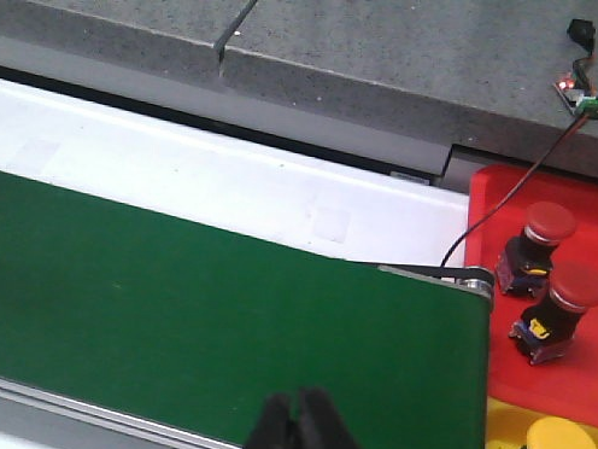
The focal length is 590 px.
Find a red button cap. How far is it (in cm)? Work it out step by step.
Pixel: (549, 217)
Edges: (527, 222), (575, 222)
Apparent size = 575 - 527 = 48 px
Real size ~ 3.4 cm
Depth = focal length * real size / apparent size = 590 * 3.4 / 48 = 41.8 cm
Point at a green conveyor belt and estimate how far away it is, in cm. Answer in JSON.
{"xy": [141, 313], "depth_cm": 35.1}
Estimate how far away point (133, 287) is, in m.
0.363
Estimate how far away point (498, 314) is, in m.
0.465
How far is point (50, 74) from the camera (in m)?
0.601
